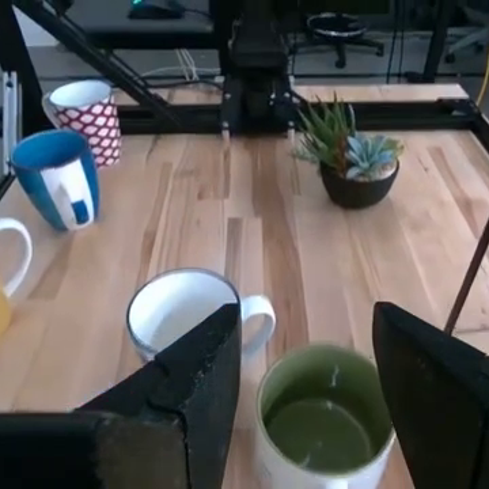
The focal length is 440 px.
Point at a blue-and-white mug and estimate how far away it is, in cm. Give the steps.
Location: (45, 148)
Opposite edges: (38, 134), (84, 226)
Size in pixels = √((84 - 38)² + (226 - 134)²) = 103 px
True size ≈ 12.2 cm
Distance = focal length × true size / size in pixels = 440 × 12.2 / 103 = 52.1 cm
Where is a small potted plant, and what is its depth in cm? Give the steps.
Location: (356, 158)
Opposite edges: (302, 124), (389, 190)
Size in pixels = √((389 - 302)² + (190 - 124)²) = 109 px
True size ≈ 13.9 cm
Distance = focal length × true size / size in pixels = 440 × 13.9 / 109 = 56.1 cm
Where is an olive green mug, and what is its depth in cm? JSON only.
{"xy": [322, 419], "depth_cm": 37.0}
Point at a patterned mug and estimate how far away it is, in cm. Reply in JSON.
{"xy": [78, 103], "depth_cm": 60.0}
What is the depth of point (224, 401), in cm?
8.4
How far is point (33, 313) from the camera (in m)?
0.459
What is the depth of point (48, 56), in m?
2.785
